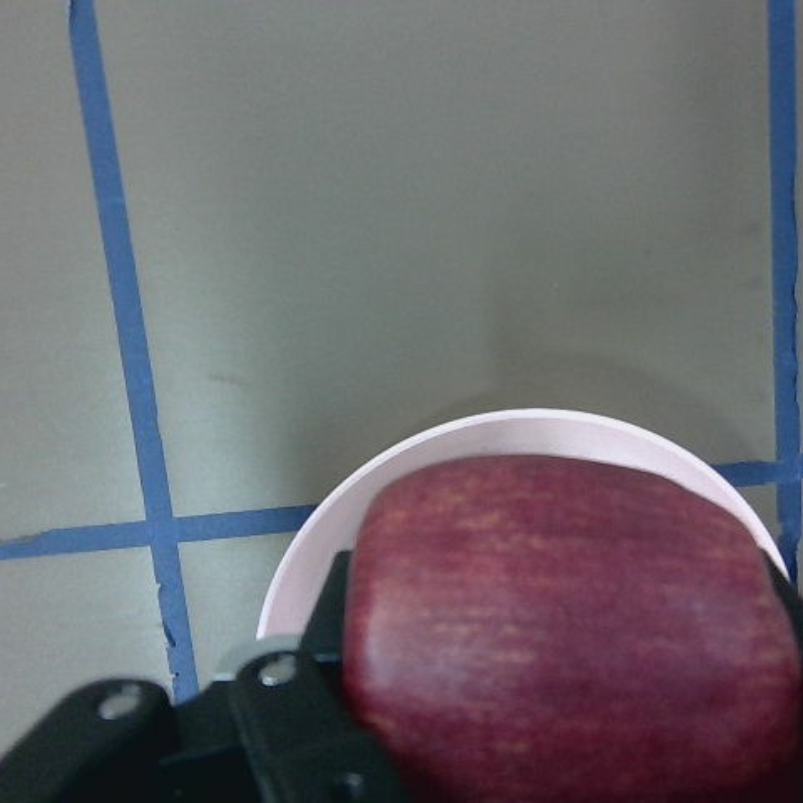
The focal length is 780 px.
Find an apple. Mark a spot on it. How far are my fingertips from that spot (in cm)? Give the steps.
Where the fingertips would meet: at (550, 588), depth ≈ 15.9 cm
Apple: at (567, 634), depth ≈ 11.5 cm
Ahead = object depth - fingertip depth = 11.5 - 15.9 = -4.4 cm
Right of the fingertips ≈ -0.1 cm
Down from the fingertips ≈ -0.4 cm
Total distance = √(ahead² + right² + down²) = √((-4.4)² + (-0.1)² + (-0.4)²) = 4.4 cm
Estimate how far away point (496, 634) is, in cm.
11.5
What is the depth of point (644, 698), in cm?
11.3
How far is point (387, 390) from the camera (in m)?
0.292
